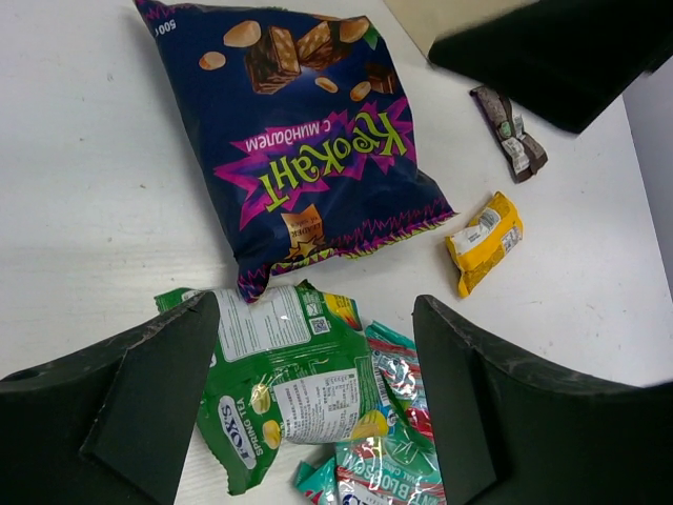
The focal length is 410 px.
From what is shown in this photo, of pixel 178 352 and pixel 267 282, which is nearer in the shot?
pixel 178 352

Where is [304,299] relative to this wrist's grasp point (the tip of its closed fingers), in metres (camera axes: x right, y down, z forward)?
(-0.011, 0.013, 0.138)

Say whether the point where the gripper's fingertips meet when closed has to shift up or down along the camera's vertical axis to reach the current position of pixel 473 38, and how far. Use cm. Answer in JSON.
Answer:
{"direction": "up", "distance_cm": 11.6}

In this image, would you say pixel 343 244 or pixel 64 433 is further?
pixel 343 244

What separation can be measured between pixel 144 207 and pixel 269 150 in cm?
9.5

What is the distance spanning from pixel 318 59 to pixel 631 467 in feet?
0.988

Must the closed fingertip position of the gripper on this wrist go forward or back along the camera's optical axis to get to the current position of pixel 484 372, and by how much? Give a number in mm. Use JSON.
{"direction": "back", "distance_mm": 69}

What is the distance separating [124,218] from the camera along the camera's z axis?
276mm

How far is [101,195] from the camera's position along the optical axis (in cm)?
27.2

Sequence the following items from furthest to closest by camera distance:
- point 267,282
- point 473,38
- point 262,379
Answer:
point 267,282 → point 262,379 → point 473,38

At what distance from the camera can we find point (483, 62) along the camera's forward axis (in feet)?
0.631

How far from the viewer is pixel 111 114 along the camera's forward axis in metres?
0.285

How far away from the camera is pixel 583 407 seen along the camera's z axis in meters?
0.049

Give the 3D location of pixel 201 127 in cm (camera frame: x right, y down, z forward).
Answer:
(-8.5, -8.6, 27.5)

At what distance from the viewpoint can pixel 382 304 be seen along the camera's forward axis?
36.6cm

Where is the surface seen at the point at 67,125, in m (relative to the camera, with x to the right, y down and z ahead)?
(-0.172, -0.086, 0.269)

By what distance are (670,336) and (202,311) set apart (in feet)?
2.438

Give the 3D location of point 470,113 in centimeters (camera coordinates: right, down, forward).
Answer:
(16.6, -16.8, 48.0)

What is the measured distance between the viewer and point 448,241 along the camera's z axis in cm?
40.2

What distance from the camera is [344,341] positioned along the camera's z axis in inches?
11.06

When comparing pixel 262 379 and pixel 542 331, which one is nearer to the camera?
pixel 262 379

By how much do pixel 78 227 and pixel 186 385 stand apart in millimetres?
193

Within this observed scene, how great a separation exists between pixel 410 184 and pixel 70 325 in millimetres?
251

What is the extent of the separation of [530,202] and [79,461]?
0.532 meters

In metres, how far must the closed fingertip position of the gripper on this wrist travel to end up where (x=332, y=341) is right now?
0.134

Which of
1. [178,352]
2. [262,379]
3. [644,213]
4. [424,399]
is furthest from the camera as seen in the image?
[644,213]

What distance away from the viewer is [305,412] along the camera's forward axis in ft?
0.801
